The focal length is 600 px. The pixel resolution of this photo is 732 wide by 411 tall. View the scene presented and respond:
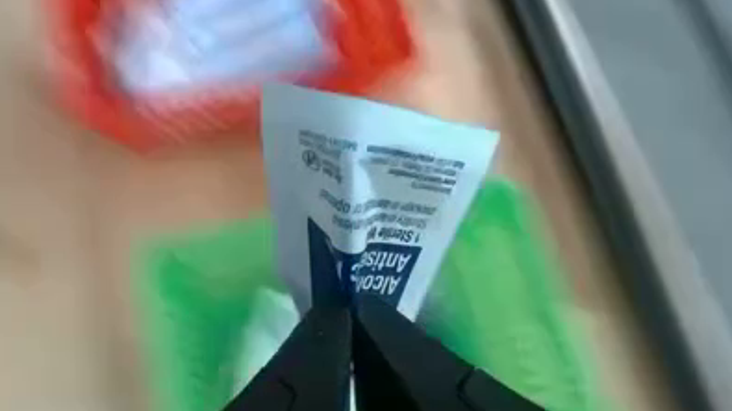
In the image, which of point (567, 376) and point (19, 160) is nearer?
point (567, 376)

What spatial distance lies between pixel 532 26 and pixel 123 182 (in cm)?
23.4

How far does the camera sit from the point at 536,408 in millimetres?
68

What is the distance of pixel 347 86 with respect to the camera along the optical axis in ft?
0.895

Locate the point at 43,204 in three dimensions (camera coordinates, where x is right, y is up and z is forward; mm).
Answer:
(-151, 1, 270)

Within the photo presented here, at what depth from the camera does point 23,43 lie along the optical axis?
0.299 metres

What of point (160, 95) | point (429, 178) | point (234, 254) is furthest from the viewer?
point (160, 95)

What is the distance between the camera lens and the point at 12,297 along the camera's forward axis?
0.252m

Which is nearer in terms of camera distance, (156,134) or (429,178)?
(429,178)

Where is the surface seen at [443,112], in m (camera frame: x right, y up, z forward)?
(0.040, 0.050, 0.331)

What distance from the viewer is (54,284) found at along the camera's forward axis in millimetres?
258

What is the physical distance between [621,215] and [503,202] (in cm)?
8.6

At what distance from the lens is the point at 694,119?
1268mm

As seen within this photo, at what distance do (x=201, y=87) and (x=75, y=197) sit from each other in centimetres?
7.9

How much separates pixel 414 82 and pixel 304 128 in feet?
0.746

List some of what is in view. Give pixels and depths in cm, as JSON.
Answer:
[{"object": "small square white-blue packet", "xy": [375, 171], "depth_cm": 11.2}, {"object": "green basket", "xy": [199, 328], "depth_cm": 25.9}]

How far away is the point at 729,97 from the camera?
1.301m

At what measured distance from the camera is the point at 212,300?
0.263 metres
